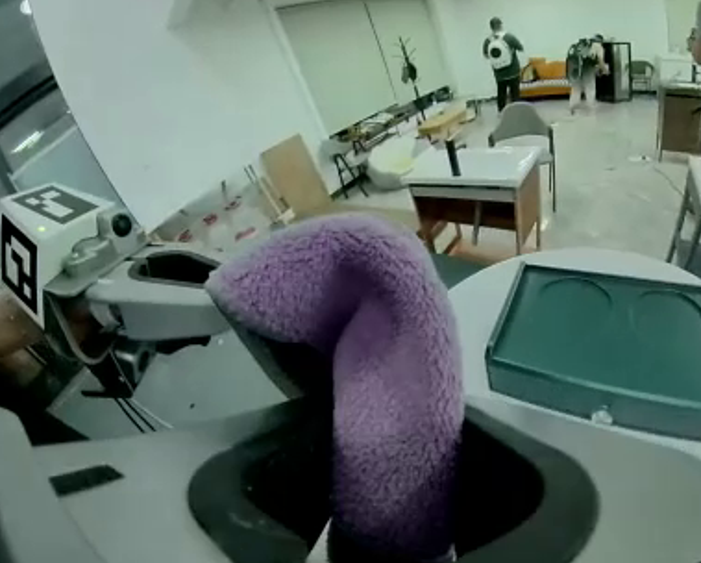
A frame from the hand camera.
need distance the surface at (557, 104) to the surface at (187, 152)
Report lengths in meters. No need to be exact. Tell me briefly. From the surface at (557, 104) to the surface at (187, 152) it is 5.78 m.
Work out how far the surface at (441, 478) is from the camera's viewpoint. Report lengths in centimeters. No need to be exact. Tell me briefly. Looking through the camera, the surface at (441, 478) is about 7 cm away.
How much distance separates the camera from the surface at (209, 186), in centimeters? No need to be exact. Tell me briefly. From the viewpoint of this photo, the surface at (209, 186) is 257 cm away.
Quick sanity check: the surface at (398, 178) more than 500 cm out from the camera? No
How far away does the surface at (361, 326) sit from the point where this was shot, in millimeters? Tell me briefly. From the lens, the surface at (361, 326) is about 82 mm away.
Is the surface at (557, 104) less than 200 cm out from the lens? No
